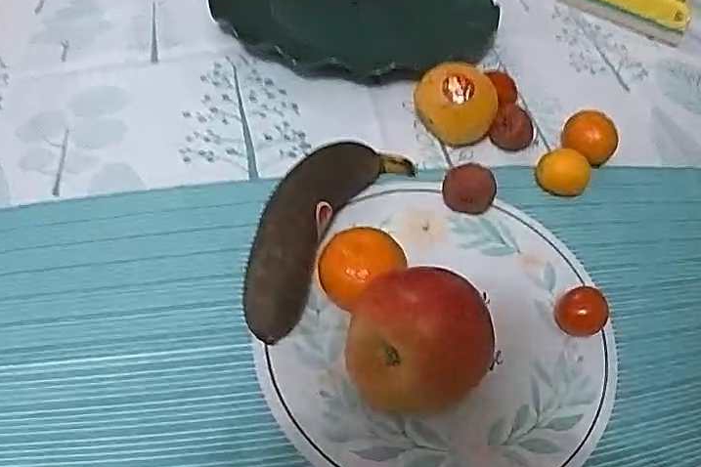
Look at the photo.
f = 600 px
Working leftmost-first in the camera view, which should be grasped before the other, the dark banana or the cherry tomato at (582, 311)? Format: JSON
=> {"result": "the dark banana"}
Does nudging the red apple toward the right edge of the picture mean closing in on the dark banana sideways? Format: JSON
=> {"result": "no"}
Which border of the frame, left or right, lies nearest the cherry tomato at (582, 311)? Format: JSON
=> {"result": "right"}
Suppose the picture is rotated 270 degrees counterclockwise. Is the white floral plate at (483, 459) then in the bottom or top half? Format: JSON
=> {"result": "bottom"}
